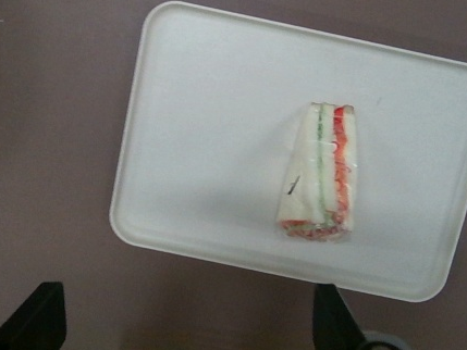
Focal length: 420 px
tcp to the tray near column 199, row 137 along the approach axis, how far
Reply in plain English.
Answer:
The approach depth from the fingertips to the tray near column 199, row 137 is about 29.8 cm.
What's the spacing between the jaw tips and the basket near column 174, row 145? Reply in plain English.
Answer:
The camera can't see the basket from here.
